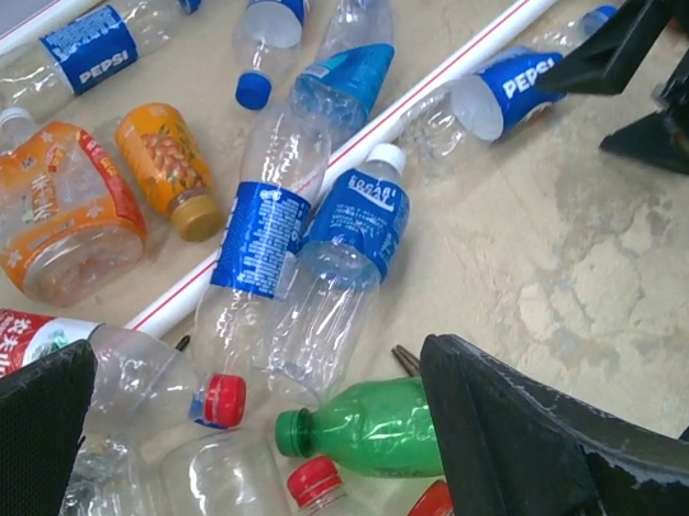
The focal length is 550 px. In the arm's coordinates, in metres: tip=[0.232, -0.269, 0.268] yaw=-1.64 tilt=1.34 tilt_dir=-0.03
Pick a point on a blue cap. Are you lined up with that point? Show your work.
Blue cap: pixel (252, 88)
Spot straight below the gripper: (340, 464)
Gap right in the image ≈ -0.063 m
Gap up in the image ≈ 0.309 m
Image right, in the arm's axes = (cos(yaw), sin(yaw)) = (cos(-1.64), sin(-1.64)) = (-0.069, -0.998)
Image up, in the arm's axes = (-sin(yaw), cos(yaw)) = (0.998, -0.069)
Move = gap right * image right + gap up * image up = -0.063 * (-0.069, -0.998) + 0.309 * (0.998, -0.069) = (0.313, 0.042) m
Target = tip + move = (0.232, -0.269) + (0.313, 0.042) = (0.545, -0.227) m
Length of the move = sqrt(0.313^2 + 0.042^2) = 0.316 m
Lined up (within 0.02 m)? 0.316 >= 0.02, so no
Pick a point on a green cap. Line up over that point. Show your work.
Green cap: pixel (293, 422)
Spot straight below the gripper: (340, 464)
Gap right in the image ≈ -0.030 m
Gap up in the image ≈ 0.027 m
Image right, in the arm's axes = (cos(yaw), sin(yaw)) = (cos(-1.64), sin(-1.64)) = (-0.069, -0.998)
Image up, in the arm's axes = (-sin(yaw), cos(yaw)) = (0.998, -0.069)
Move = gap right * image right + gap up * image up = -0.030 * (-0.069, -0.998) + 0.027 * (0.998, -0.069) = (0.029, 0.028) m
Target = tip + move = (0.232, -0.269) + (0.029, 0.028) = (0.261, -0.241) m
Length of the move = sqrt(0.029^2 + 0.028^2) = 0.040 m
Already lined up (within 0.02 m)? 0.040 >= 0.02, so no
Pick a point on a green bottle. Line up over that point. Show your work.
Green bottle: pixel (372, 428)
Spot straight below the gripper: (340, 464)
Gap right in the image ≈ 0.022 m
Gap up in the image ≈ 0.017 m
Image right, in the arm's axes = (cos(yaw), sin(yaw)) = (cos(-1.64), sin(-1.64)) = (-0.069, -0.998)
Image up, in the arm's axes = (-sin(yaw), cos(yaw)) = (0.998, -0.069)
Move = gap right * image right + gap up * image up = 0.022 * (-0.069, -0.998) + 0.017 * (0.998, -0.069) = (0.015, -0.023) m
Target = tip + move = (0.232, -0.269) + (0.015, -0.023) = (0.247, -0.292) m
Length of the move = sqrt(0.015^2 + (-0.023)^2) = 0.027 m
Already lined up (within 0.02 m)? 0.027 >= 0.02, so no
